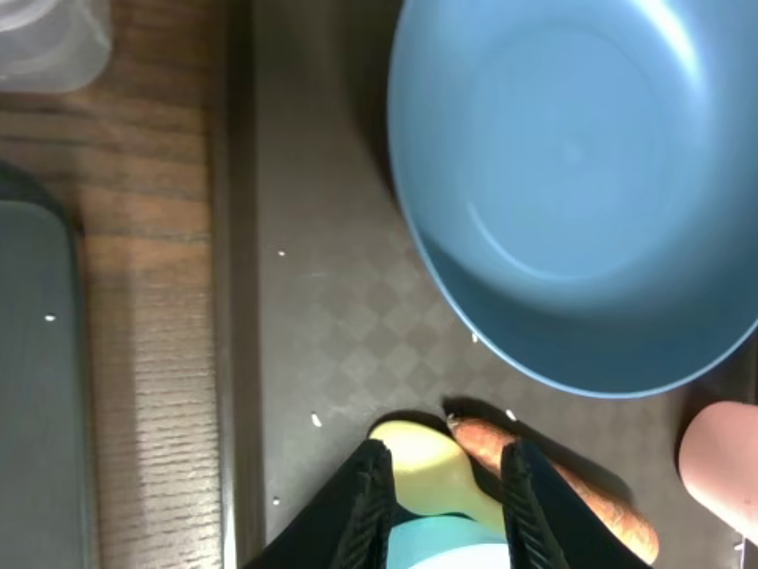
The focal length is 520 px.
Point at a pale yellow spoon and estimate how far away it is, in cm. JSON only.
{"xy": [433, 476], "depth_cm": 21.6}
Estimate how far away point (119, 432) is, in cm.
17.9
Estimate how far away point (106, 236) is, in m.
0.17
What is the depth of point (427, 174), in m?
0.20
